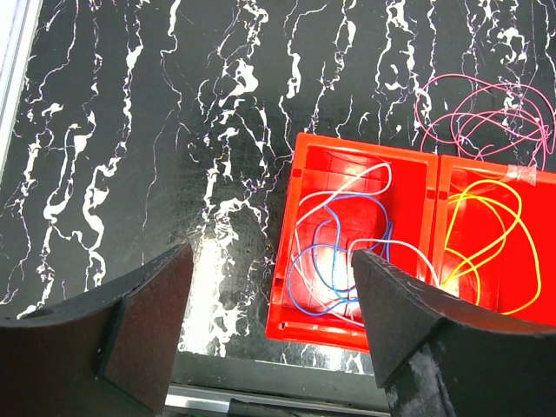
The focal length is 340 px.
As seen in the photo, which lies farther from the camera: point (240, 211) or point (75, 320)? My answer is point (240, 211).
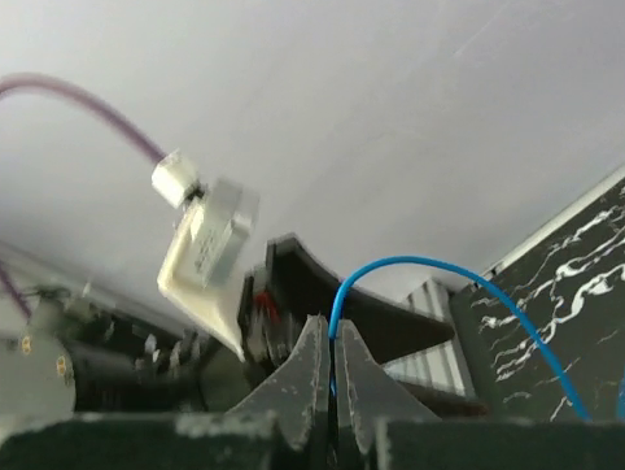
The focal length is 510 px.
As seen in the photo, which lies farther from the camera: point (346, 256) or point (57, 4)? My answer is point (346, 256).
